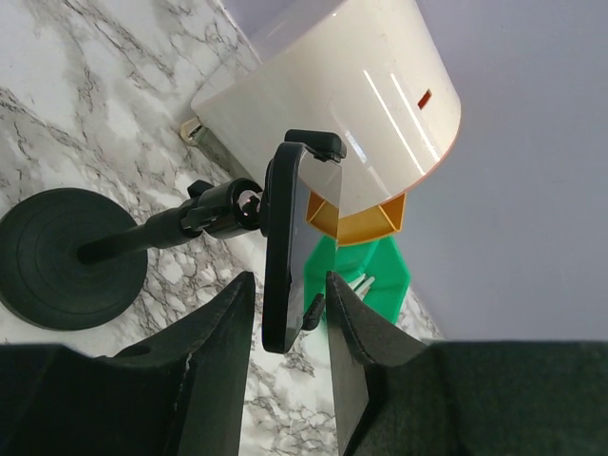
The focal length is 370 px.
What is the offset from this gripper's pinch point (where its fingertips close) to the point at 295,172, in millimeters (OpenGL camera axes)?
(3, 37, 38)

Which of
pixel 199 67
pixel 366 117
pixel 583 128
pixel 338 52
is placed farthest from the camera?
pixel 583 128

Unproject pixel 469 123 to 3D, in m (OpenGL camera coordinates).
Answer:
(0.239, 0.160, -0.545)

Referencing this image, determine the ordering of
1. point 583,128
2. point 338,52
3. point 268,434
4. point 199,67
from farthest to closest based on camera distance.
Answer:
point 583,128 → point 199,67 → point 268,434 → point 338,52

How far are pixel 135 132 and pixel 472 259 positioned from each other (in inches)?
25.53

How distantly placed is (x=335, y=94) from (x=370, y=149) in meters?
0.058

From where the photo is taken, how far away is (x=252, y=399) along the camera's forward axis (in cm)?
41.5

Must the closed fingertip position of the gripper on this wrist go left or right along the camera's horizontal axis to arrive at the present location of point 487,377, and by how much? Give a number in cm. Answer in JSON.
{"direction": "right", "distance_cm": 2.2}

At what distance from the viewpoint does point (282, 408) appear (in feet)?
1.475

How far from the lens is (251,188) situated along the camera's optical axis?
0.190 meters

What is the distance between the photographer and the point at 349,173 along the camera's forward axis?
0.344 meters

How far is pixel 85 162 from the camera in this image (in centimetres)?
31.8

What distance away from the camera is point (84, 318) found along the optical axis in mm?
281

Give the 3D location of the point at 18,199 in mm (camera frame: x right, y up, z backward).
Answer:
(-215, 24, -274)

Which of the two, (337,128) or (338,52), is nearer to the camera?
(338,52)

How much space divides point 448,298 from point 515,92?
500mm

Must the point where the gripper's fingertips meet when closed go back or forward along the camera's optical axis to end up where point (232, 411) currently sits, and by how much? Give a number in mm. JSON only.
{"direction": "back", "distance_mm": 48}

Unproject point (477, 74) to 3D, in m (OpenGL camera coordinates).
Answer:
(0.228, 0.211, -0.493)

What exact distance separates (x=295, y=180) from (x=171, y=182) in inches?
12.20

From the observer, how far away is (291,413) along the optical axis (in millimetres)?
459

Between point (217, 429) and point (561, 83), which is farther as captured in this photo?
point (561, 83)

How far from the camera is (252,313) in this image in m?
0.136

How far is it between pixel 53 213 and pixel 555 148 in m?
0.616

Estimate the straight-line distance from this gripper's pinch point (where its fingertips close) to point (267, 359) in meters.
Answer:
0.328

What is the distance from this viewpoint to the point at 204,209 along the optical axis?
0.178 m

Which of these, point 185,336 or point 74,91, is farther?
point 74,91

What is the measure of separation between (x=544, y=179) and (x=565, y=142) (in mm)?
66
